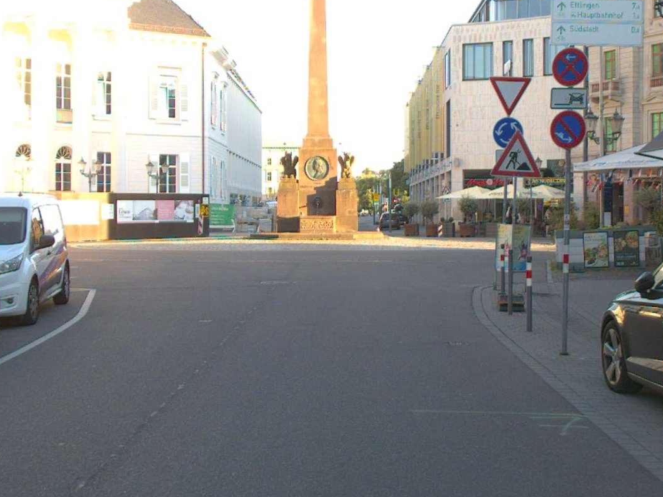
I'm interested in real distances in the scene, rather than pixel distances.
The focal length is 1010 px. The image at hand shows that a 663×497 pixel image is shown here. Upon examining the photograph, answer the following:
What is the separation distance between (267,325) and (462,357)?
11.8 ft

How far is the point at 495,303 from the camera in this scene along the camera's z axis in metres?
17.2

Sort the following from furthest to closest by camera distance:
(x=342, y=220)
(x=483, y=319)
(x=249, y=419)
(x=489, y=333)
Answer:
(x=342, y=220)
(x=483, y=319)
(x=489, y=333)
(x=249, y=419)

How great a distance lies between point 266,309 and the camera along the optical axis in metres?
15.8

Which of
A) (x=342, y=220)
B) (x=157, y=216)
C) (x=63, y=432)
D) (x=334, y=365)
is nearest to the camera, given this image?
(x=63, y=432)

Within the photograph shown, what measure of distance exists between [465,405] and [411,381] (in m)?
1.18

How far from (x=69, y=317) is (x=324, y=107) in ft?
103

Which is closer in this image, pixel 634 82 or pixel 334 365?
pixel 334 365

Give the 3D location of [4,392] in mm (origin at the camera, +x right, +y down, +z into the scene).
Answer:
(-2898, 1213, 9094)

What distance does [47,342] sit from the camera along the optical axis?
1241 cm

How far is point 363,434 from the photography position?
724 centimetres

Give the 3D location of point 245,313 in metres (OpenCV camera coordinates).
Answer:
(-1.28, 0.92, 15.24)

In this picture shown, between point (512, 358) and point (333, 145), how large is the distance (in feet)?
116

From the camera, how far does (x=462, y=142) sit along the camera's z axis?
7123cm

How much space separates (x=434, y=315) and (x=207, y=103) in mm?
58578

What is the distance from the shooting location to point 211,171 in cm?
7321

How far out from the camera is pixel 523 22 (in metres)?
68.9

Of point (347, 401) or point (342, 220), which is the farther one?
point (342, 220)

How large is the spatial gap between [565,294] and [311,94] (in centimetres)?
2818

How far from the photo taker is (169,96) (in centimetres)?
7071

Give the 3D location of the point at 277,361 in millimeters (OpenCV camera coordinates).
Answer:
(-554, 1116, 10537)

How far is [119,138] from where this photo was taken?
63.6 meters

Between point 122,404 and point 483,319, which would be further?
point 483,319
